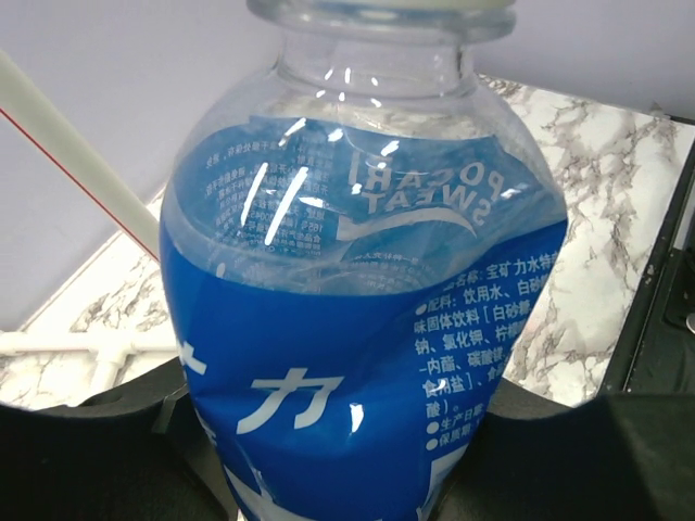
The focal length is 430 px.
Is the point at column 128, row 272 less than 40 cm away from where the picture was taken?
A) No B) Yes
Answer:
A)
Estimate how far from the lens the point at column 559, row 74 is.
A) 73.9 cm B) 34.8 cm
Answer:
A)
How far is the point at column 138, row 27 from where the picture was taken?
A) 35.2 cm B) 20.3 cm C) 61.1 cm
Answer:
C)
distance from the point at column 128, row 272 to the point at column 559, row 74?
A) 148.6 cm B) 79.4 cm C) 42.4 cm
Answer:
B)
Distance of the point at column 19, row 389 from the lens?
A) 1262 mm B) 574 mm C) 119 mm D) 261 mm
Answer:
B)
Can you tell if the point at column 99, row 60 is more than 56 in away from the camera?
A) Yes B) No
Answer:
B)
